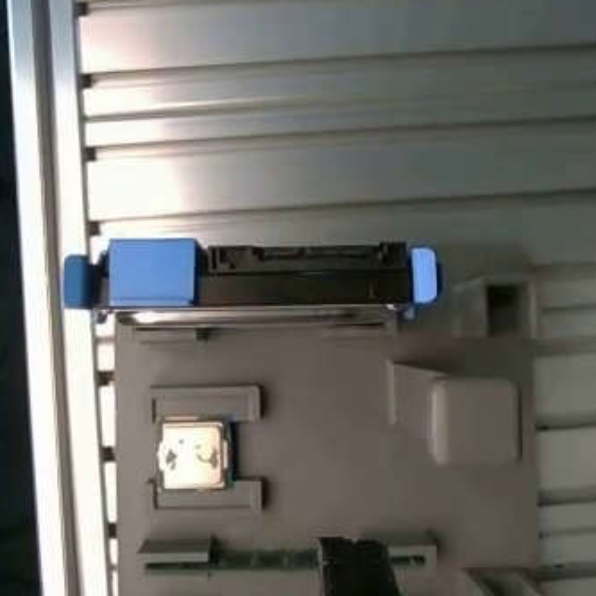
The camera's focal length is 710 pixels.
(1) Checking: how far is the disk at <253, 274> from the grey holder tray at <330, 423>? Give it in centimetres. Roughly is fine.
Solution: 17 centimetres.
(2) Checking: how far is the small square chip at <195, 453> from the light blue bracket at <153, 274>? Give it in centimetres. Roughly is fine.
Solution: 16 centimetres.
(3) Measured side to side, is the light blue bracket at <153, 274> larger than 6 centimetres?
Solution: No.
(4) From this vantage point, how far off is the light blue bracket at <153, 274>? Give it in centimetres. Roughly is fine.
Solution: 21 centimetres.
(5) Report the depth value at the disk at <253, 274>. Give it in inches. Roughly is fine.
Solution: 9 inches.
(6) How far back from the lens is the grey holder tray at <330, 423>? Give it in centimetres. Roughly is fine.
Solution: 37 centimetres.
